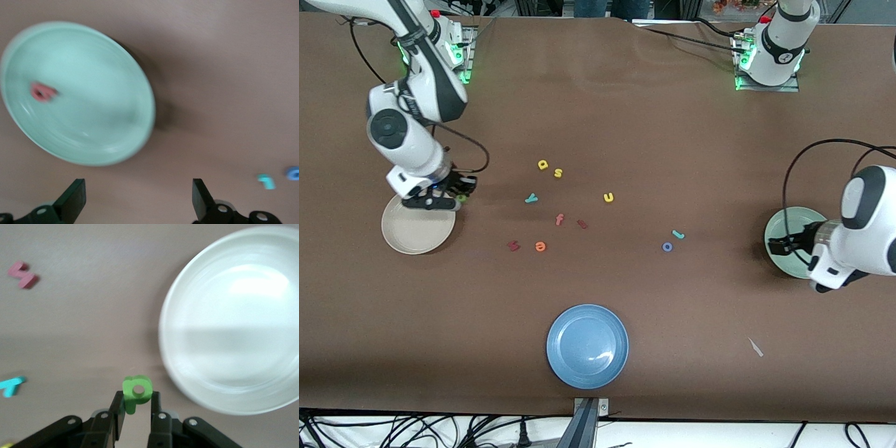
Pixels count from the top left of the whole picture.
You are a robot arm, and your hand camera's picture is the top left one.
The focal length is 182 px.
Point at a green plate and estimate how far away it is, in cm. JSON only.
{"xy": [116, 121], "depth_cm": 26.8}
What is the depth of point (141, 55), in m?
0.23
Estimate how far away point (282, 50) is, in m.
0.22
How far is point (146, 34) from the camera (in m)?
0.22
